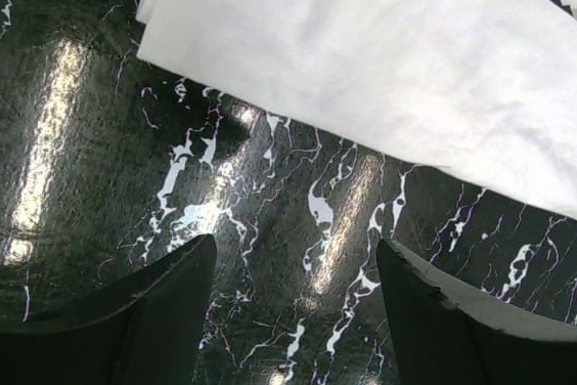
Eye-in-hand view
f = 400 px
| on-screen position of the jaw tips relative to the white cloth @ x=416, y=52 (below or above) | Below |
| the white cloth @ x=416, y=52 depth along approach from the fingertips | 0.158 metres |
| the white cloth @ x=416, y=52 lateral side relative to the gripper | Right |
